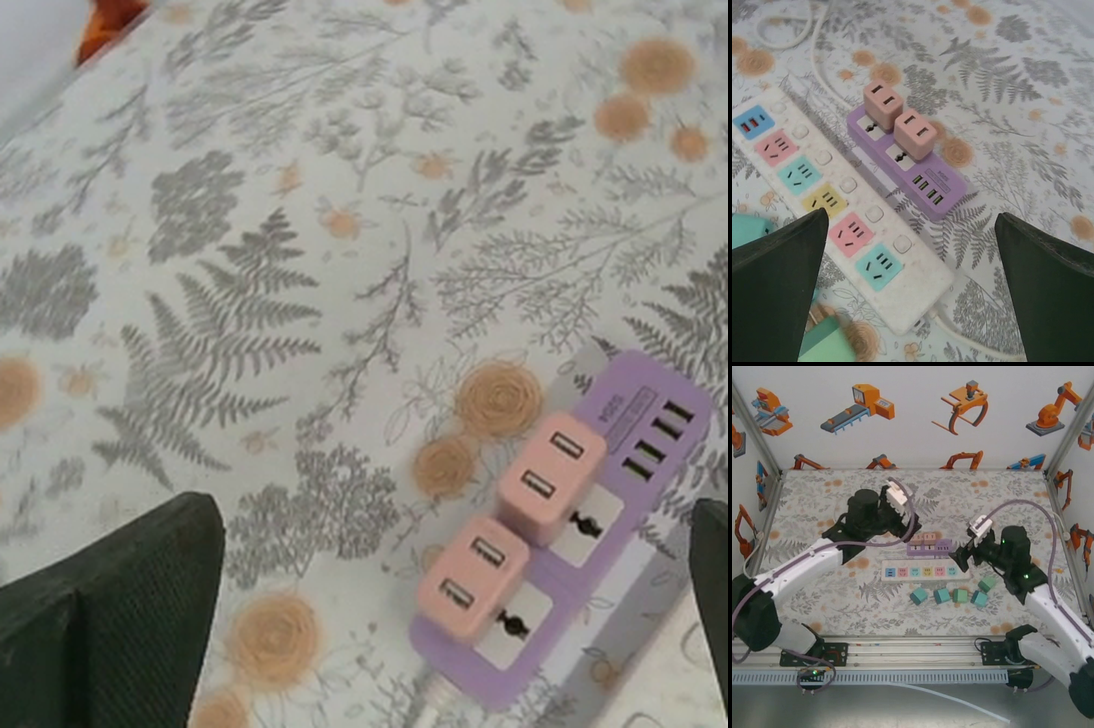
what sideways move puts the gripper in line with the plugs near 477,575? Measure in centimetres.
Answer: Right 0.9 cm.
How much approach distance remains between the fingertips and the purple strip near 655,427? Measure in centimetres.
Answer: 14.3 cm.
How far ahead, along the approach direction, is the plugs near 477,575 from the gripper fingers? Measure in centimetres.
Answer: 6.3 cm.
